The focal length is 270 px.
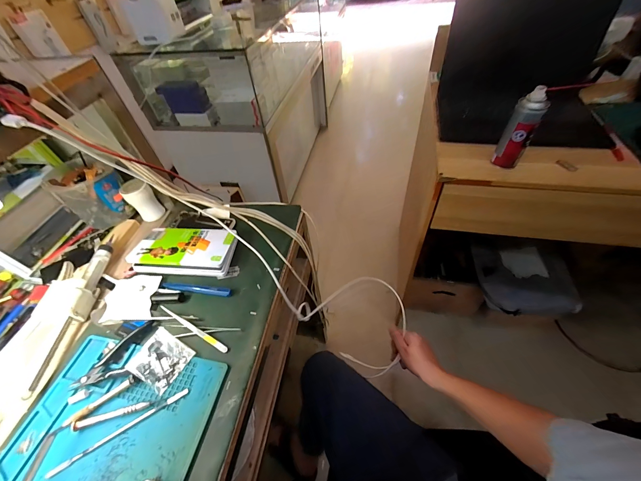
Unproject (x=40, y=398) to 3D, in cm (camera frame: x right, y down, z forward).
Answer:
(-39.6, 22.3, 38.3)

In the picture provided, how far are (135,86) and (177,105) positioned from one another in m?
0.160

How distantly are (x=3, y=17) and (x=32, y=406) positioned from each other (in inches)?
61.27

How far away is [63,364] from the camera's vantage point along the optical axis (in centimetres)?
41.3

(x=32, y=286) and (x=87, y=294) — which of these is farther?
(x=32, y=286)

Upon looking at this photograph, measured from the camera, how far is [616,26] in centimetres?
72.4

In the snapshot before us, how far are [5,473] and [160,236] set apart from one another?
0.361 metres

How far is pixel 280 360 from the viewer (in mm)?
545

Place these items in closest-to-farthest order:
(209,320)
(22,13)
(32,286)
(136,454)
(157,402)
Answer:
(136,454) → (157,402) → (209,320) → (32,286) → (22,13)

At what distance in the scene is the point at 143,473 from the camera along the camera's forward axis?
0.319 m

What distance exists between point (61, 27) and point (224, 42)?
79.2 cm

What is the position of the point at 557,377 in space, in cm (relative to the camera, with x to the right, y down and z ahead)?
(99.5, 57.5, 113.7)

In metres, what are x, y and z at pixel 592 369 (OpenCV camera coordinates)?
(1.057, 0.499, 1.052)

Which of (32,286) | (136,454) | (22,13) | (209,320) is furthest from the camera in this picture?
(22,13)

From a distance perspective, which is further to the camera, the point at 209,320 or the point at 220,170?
the point at 220,170

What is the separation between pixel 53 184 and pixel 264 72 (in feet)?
2.657

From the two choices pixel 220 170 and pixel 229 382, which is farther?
pixel 220 170

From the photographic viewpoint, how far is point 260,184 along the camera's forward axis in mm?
1359

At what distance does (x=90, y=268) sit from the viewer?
492mm

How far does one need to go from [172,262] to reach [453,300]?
1022 mm

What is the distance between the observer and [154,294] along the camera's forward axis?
1.540ft

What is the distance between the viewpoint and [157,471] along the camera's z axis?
12.50 inches

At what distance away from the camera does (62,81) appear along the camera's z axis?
0.391 meters
